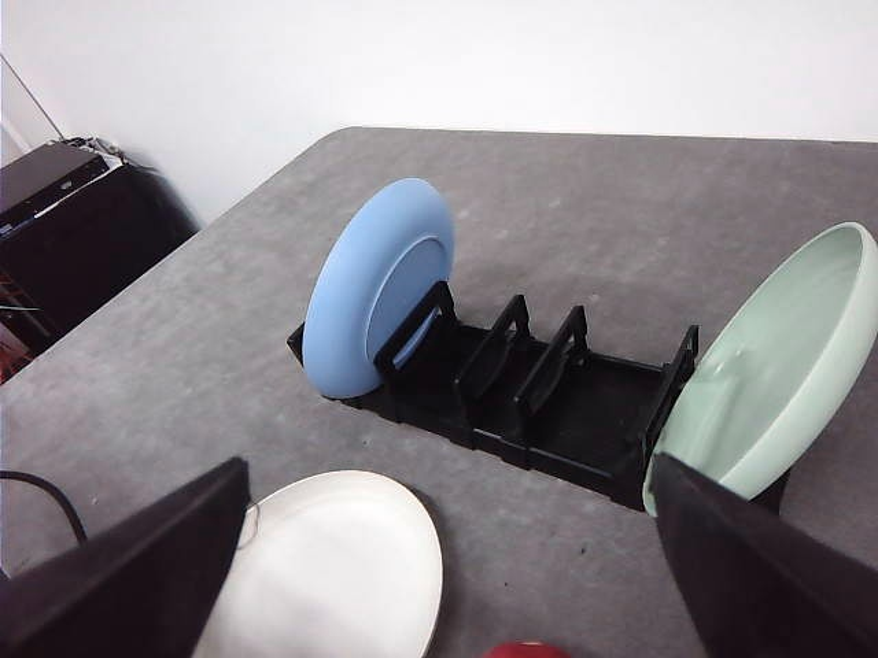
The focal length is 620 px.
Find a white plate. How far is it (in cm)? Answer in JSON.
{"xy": [336, 572], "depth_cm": 45.8}
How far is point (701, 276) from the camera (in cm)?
57.3
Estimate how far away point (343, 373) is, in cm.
48.7
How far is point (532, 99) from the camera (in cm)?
84.4
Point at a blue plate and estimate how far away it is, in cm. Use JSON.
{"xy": [394, 250], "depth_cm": 46.4}
